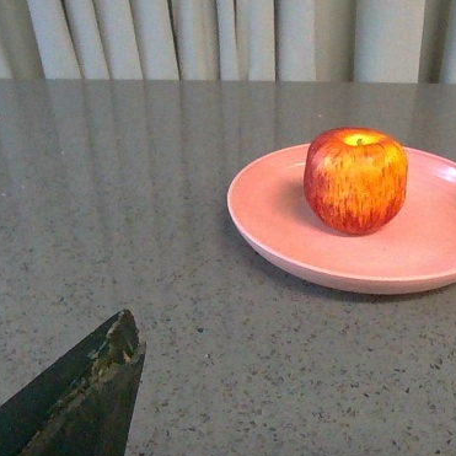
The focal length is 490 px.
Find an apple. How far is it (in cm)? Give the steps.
Position in the image: (355, 166)
Edge pixels: (352, 234), (358, 128)
Span in the image = √((358 - 352)² + (234 - 128)²) = 106 px
Actual span ≈ 7.2 cm
Distance = focal length × actual span / span in the image = 490 × 7.2 / 106 = 33.3 cm
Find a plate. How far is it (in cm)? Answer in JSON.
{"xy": [451, 228], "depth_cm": 34.7}
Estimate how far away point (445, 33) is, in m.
0.714
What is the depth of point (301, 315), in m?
0.275
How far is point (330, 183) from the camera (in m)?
0.311
